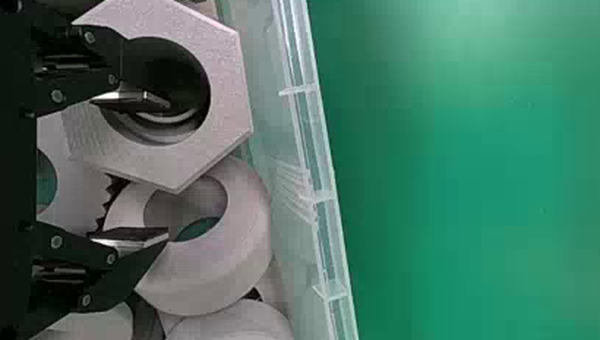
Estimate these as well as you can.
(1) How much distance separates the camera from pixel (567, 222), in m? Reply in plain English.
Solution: Seen from the camera, pixel (567, 222) lies at a depth of 0.391 meters.
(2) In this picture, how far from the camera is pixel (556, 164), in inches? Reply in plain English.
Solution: From the lens, pixel (556, 164) is about 14.7 inches away.
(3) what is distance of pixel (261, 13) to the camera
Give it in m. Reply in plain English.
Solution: Looking through the camera, pixel (261, 13) is about 0.143 meters away.
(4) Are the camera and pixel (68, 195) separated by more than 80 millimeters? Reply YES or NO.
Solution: YES.
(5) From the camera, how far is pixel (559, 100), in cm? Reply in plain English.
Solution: Pixel (559, 100) has a depth from the camera of 36.3 centimeters.
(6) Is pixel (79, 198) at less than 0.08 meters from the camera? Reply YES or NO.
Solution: NO.
